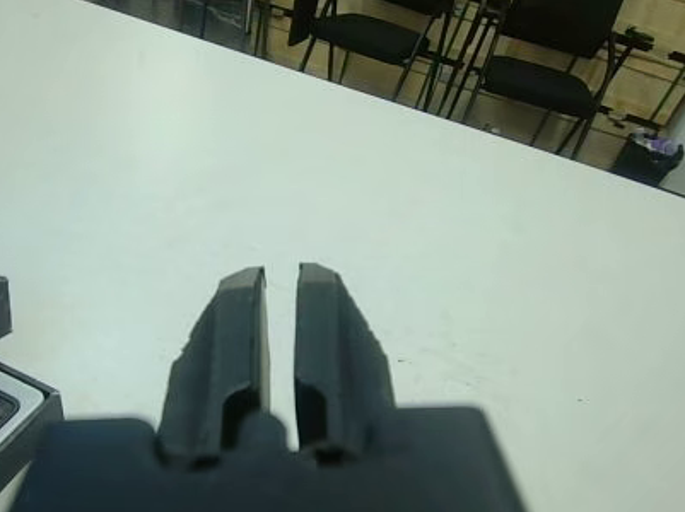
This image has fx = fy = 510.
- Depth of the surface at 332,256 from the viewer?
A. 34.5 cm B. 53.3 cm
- A
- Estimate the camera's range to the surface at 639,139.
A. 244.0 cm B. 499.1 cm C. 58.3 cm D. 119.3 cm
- A
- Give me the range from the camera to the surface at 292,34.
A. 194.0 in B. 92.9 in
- B
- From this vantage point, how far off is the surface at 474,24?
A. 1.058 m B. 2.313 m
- B
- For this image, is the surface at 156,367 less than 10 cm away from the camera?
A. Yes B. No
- B
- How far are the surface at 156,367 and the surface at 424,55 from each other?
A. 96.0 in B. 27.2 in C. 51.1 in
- A
